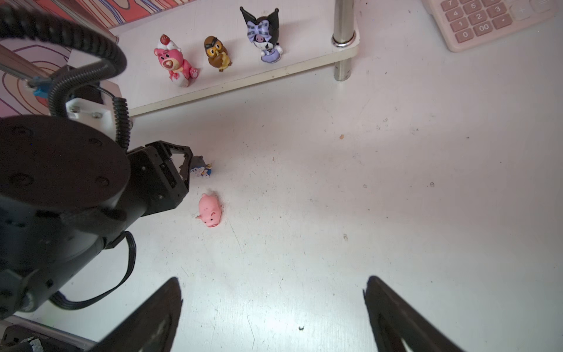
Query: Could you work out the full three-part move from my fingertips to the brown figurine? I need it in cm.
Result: 8.3 cm to the left, 10.7 cm up, 27.6 cm forward.
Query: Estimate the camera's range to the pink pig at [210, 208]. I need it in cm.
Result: 31.3 cm.
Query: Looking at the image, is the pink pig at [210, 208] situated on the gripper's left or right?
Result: Left.
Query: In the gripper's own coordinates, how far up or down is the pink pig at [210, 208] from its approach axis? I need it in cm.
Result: 9.5 cm down.
